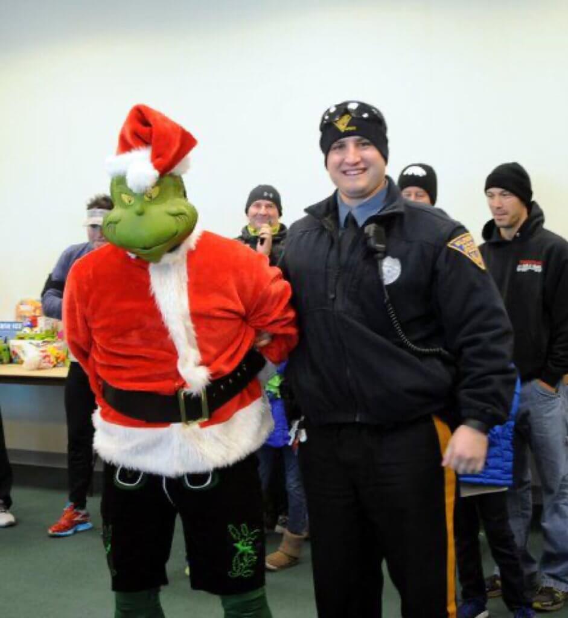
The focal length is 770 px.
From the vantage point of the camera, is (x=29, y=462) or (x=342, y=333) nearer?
(x=342, y=333)

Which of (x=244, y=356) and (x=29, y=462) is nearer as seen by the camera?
(x=244, y=356)

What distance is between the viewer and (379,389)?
177 centimetres

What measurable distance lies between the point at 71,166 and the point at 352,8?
2.08 metres

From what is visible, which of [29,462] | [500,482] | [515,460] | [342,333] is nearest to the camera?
[342,333]

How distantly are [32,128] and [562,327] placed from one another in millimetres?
3756

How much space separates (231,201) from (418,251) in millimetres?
2922

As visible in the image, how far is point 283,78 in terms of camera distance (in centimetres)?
440

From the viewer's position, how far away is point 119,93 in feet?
15.9

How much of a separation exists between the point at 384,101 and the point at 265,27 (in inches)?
33.6

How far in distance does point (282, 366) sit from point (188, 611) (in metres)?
1.01

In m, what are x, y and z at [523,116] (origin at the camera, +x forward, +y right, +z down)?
(3.85, 1.19, -0.96)

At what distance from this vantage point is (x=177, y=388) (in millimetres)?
1904

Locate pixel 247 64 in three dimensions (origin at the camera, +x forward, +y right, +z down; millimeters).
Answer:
(4488, -211, -1424)

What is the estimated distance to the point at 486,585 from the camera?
299cm

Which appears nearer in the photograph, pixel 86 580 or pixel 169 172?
pixel 169 172

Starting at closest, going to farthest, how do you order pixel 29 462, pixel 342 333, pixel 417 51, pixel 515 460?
pixel 342 333 < pixel 515 460 < pixel 417 51 < pixel 29 462

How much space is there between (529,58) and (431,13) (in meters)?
0.56

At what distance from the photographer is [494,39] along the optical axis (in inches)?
153

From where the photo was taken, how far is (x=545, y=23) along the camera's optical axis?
3.77 meters

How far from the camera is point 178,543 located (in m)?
3.63

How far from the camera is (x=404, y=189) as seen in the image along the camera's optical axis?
3.38 m

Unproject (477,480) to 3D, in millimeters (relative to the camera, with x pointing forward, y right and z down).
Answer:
(2580, 646, 572)
